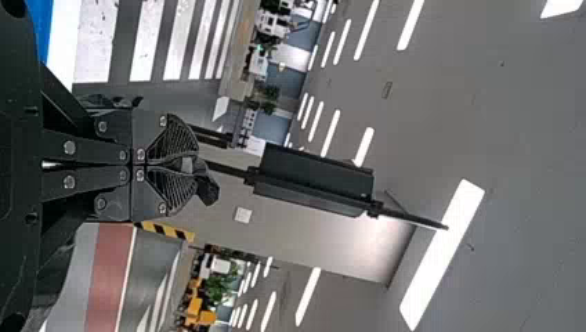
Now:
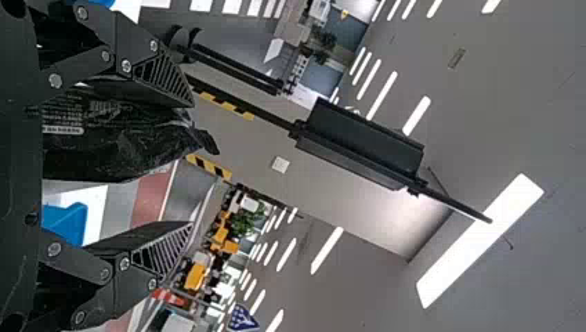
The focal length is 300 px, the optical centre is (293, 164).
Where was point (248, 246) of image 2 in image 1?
[226, 313]
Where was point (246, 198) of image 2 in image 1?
[216, 260]
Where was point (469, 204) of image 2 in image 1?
[426, 215]
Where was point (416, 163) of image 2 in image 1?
[369, 187]
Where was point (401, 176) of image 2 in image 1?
[358, 202]
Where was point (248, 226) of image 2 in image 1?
[222, 290]
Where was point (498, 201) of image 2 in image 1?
[450, 208]
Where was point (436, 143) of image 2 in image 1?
[386, 167]
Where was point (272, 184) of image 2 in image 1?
[239, 236]
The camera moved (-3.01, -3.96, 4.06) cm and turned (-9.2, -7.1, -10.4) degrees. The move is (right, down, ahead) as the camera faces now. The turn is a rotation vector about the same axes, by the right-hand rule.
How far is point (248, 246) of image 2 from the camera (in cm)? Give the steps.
In image 1: (226, 313)
Lens distortion: small
With the camera's turn undone = (226, 313) rotated by (9.2, 7.1, 10.4) degrees = (247, 245)
Disparity in x = 247 − 248 = -1 px, too small to triangulate
Estimated depth ≈ 1016.4 cm
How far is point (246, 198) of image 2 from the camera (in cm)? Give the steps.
In image 1: (216, 260)
Lens distortion: small
With the camera's turn undone = (216, 260) rotated by (9.2, 7.1, 10.4) degrees = (246, 196)
Disparity in y = 196 − 198 = -2 px, too small to triangulate
Estimated depth ≈ 940.8 cm
